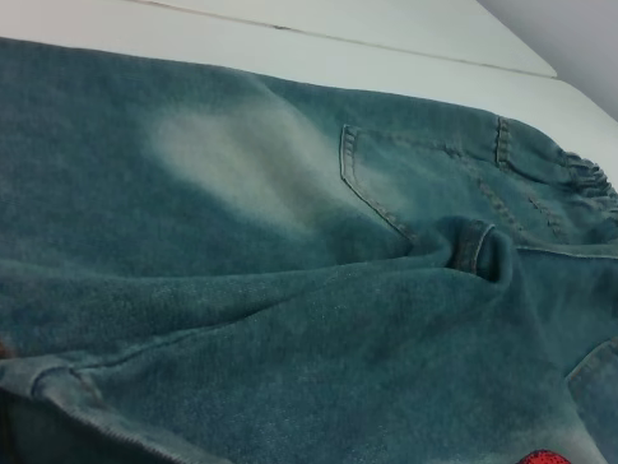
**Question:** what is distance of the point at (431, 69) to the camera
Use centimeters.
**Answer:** 68.9 cm.

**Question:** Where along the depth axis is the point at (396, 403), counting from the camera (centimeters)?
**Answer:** 30.4 cm.

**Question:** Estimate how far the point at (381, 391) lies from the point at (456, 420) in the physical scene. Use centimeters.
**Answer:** 3.6 cm.

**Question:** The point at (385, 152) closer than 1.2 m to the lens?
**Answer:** Yes.

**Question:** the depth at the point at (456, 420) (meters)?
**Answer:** 0.315 m.

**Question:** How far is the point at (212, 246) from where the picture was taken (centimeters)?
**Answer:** 32.6 cm.

